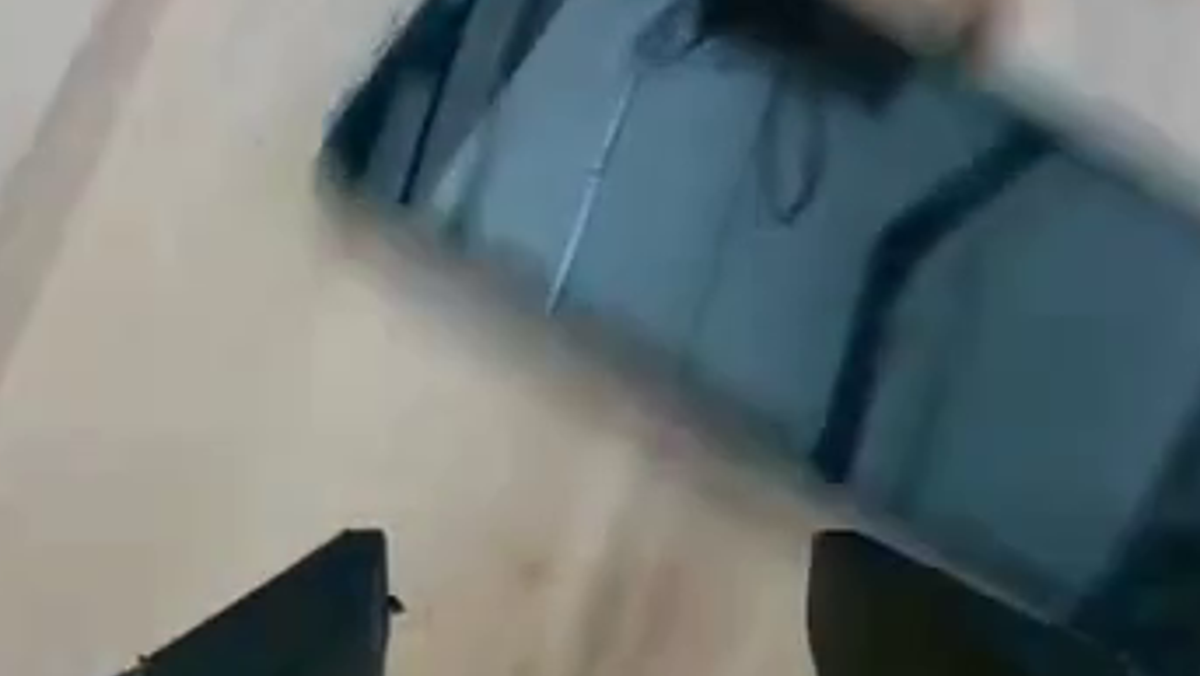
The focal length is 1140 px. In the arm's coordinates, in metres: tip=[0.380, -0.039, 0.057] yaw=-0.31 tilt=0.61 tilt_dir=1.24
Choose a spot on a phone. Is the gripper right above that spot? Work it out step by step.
Phone: at (935, 299)
Spot straight below the gripper: (567, 633)
Gap right in the image ≈ 0.055 m
Gap up in the image ≈ 0.047 m
Image right, in the arm's axes = (cos(yaw), sin(yaw)) = (cos(-0.31), sin(-0.31)) = (0.952, -0.305)
Image up, in the arm's axes = (-sin(yaw), cos(yaw)) = (0.305, 0.952)
Move = gap right · image right + gap up · image up = 0.055 · (0.952, -0.305) + 0.047 · (0.305, 0.952) = (0.067, 0.028) m
Goal = tip + move = (0.380, -0.039) + (0.067, 0.028) = (0.447, -0.011) m
Distance to move = √(0.067² + 0.028²) = 0.073 m
Lined up (within 0.02 m)? 0.073 ≥ 0.02, so no
